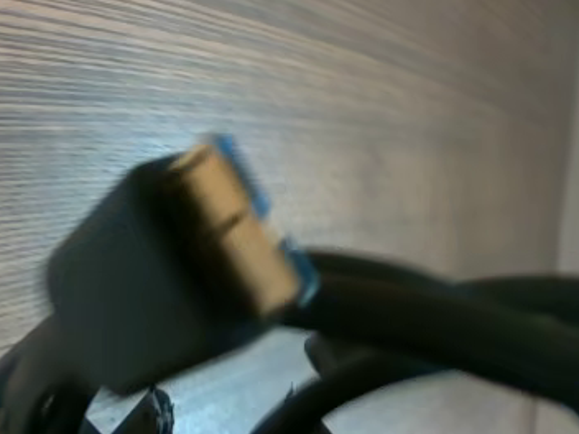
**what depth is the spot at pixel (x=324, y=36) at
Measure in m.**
0.278 meters

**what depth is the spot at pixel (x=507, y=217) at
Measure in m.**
0.573 meters

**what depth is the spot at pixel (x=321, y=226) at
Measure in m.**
0.294 meters

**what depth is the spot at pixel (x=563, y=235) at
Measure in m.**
0.804 meters

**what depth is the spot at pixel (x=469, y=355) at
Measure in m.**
0.068 meters

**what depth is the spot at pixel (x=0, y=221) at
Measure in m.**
0.151 meters

